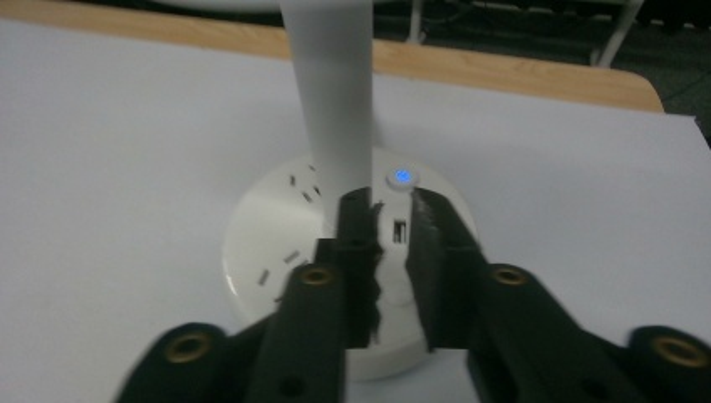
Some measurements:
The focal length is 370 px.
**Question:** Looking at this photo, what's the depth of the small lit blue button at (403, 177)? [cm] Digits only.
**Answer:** 18.1

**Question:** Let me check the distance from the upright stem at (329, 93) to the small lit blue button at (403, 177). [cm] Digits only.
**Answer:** 8.2

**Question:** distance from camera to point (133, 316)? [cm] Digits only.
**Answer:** 17.5

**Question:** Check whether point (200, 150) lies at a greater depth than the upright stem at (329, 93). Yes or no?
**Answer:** yes

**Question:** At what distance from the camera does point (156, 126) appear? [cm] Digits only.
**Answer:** 27.1

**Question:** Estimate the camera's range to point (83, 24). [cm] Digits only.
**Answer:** 40.9

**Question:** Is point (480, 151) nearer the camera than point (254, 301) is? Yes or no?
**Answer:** no

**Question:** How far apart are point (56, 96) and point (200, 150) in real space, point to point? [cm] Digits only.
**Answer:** 15.8

